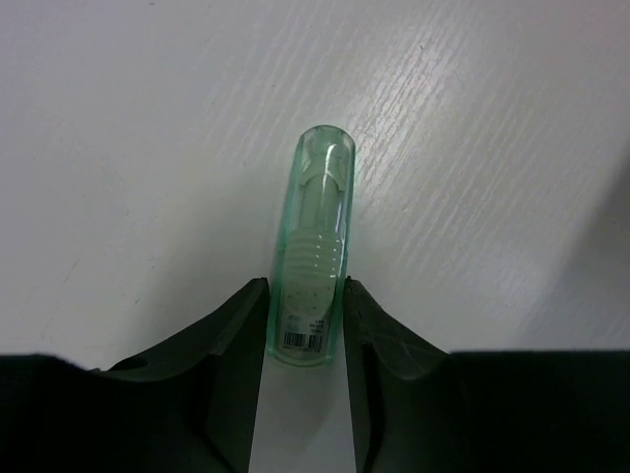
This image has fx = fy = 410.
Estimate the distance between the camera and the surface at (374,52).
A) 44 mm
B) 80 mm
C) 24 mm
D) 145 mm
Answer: D
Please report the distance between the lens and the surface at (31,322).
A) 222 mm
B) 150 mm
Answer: B
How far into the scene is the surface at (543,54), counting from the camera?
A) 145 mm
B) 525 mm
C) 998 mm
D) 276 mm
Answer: A
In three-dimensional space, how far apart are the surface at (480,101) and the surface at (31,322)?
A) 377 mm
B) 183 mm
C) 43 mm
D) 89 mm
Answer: B
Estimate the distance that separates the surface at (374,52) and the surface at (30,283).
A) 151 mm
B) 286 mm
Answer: A
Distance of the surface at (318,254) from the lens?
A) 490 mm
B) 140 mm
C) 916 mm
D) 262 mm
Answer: B
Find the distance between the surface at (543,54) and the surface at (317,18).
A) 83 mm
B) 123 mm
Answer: A
